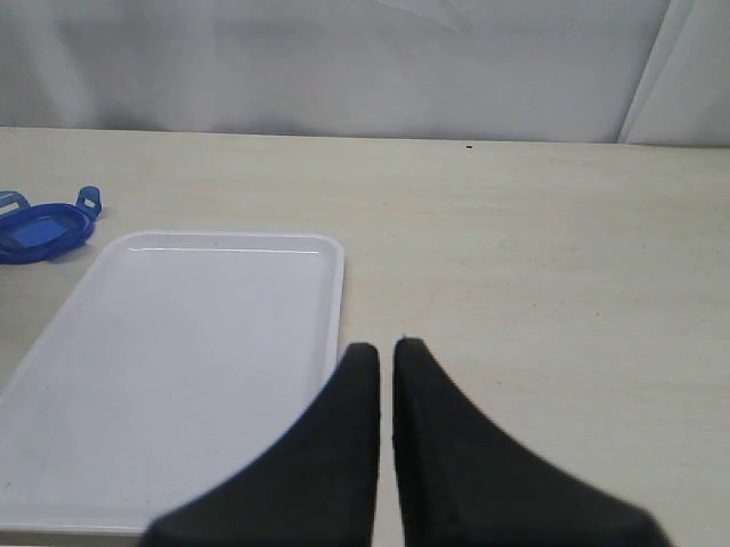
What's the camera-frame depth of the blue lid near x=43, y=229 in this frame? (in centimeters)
52
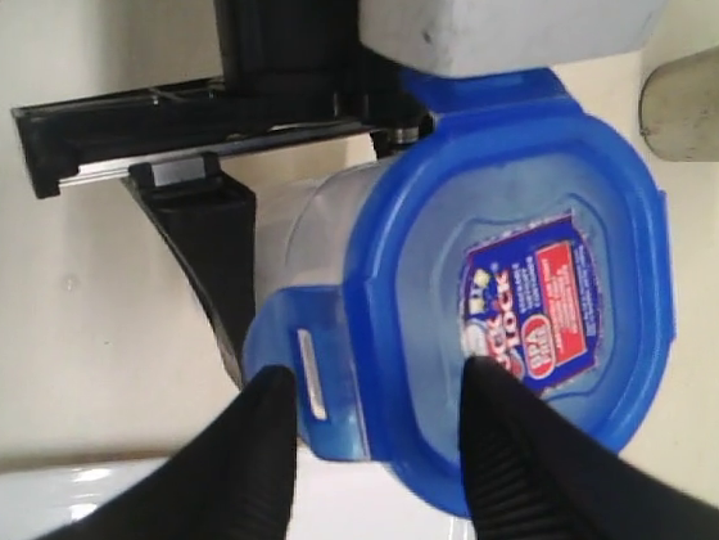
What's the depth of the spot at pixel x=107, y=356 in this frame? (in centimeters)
26
